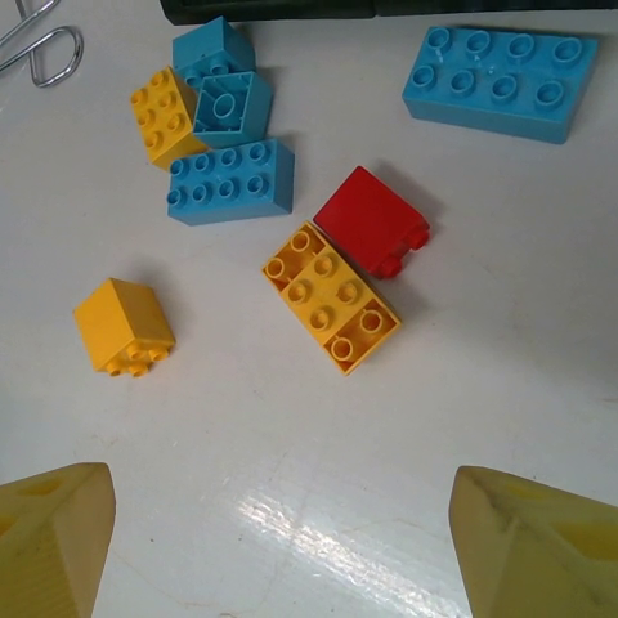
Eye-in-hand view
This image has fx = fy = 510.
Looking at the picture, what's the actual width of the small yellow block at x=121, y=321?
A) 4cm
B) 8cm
A)
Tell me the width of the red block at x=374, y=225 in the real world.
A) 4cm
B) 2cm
A)
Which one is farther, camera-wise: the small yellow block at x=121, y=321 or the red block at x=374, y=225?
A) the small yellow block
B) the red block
A)
